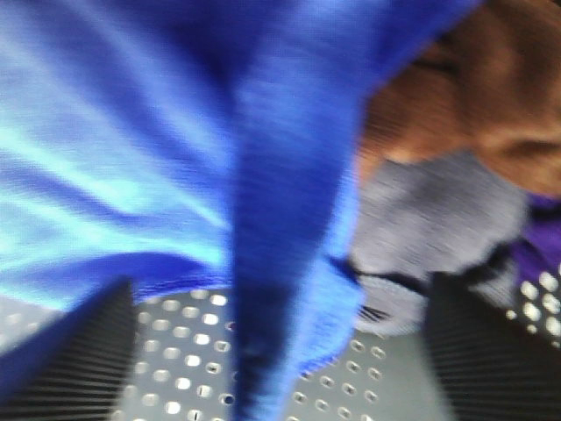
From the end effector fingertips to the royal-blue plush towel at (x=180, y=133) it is 66 mm.
